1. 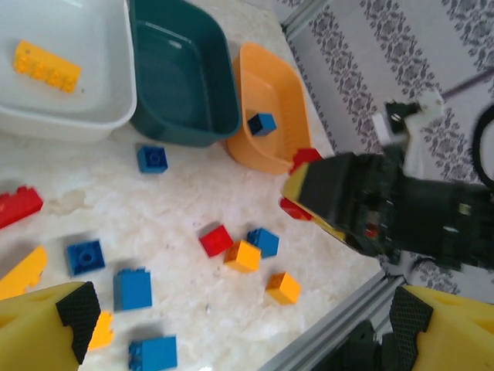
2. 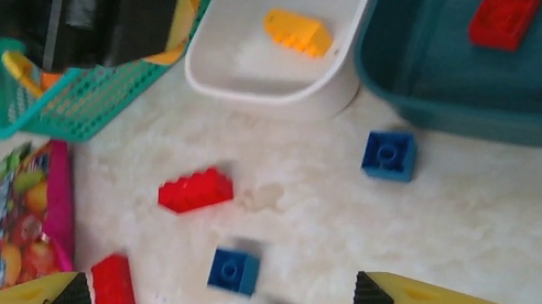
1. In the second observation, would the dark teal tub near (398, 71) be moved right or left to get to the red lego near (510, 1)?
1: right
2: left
1: right
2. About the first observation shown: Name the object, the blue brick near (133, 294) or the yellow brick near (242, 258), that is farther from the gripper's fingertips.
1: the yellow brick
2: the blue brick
1: the yellow brick
